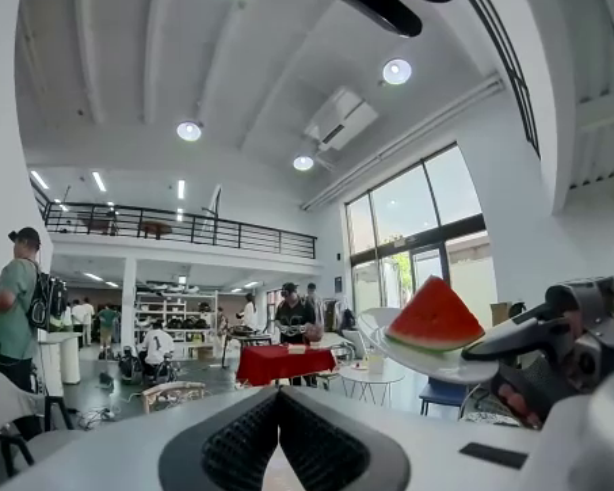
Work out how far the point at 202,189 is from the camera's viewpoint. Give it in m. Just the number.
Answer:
5.88
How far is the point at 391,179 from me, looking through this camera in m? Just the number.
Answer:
5.51
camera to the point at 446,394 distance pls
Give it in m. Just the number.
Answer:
1.30
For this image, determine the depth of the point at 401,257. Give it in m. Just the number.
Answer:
4.96
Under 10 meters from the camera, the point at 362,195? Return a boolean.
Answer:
true
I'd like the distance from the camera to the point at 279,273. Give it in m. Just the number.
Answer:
6.07
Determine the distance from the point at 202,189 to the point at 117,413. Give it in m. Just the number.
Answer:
6.02
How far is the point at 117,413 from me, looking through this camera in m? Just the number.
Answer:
1.15
